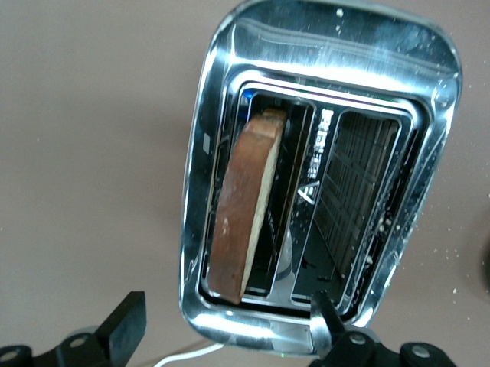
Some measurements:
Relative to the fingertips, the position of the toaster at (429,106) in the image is higher.
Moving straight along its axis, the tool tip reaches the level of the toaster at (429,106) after 12 mm.
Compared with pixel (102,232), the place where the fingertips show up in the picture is lower.
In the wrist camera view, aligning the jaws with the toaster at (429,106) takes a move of 113 mm right and 107 mm up.
